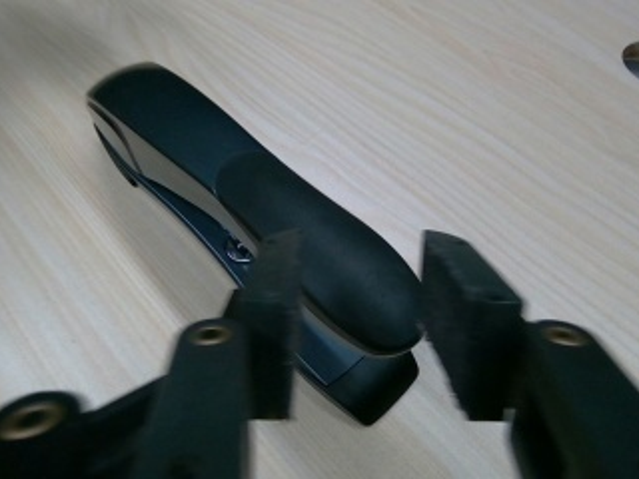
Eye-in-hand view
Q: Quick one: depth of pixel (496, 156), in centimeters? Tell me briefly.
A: The distance from the camera to pixel (496, 156) is 28cm.
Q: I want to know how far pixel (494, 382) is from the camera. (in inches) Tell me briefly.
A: From where the picture was taken, pixel (494, 382) is about 3in away.
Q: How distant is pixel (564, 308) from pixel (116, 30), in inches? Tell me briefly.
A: Going straight from pixel (116, 30) to pixel (564, 308) covers 14in.
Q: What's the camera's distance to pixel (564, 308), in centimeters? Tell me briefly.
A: Measured from the camera, pixel (564, 308) is 23cm away.
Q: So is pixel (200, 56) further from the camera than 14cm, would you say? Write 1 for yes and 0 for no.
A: 1
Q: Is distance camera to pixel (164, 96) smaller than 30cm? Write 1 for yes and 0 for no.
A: 1
